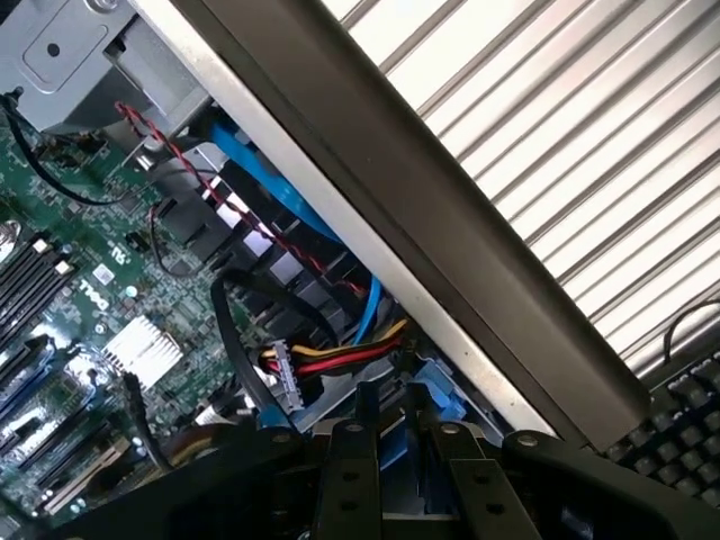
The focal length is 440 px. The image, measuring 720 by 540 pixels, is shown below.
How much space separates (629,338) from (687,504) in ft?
1.005

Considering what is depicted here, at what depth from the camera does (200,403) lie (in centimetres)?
33.7

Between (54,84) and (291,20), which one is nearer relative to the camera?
(291,20)

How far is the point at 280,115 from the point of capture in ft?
0.493

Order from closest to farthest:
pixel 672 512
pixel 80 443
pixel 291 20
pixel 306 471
pixel 672 512 → pixel 306 471 → pixel 291 20 → pixel 80 443

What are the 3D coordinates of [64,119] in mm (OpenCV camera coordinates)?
(-149, -78, 221)

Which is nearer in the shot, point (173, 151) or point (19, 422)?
point (173, 151)

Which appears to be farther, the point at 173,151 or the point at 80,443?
the point at 80,443

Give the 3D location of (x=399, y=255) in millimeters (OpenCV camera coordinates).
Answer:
(14, -7, 160)

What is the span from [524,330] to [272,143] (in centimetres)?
11.3

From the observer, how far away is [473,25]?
30.0cm

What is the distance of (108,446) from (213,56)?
0.325 meters

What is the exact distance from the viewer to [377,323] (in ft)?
0.786

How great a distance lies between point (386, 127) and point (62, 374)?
336 mm

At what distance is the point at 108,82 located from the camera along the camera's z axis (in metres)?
0.221

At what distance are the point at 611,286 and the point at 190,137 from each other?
0.310m

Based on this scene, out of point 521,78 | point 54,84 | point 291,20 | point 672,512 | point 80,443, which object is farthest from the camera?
point 80,443

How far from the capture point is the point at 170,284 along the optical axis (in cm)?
32.5

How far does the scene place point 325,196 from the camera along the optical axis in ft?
0.510

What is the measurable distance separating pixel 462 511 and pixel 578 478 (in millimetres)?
29

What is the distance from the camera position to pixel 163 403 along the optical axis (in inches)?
13.67

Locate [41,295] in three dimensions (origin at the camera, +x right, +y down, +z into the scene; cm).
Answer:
(-23.8, 1.5, 32.7)

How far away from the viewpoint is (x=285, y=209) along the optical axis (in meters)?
0.218
